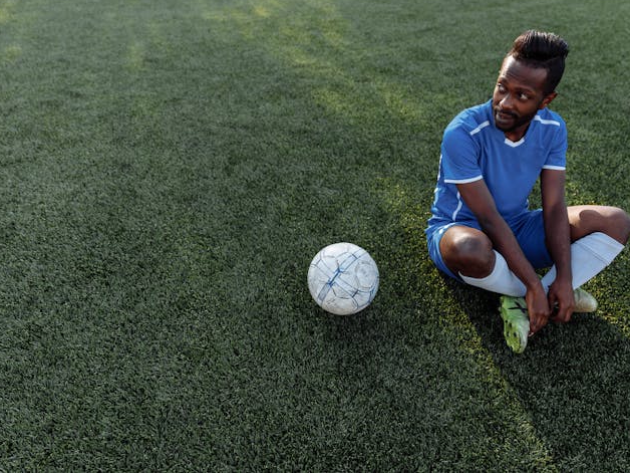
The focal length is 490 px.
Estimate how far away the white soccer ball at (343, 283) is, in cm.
193.1
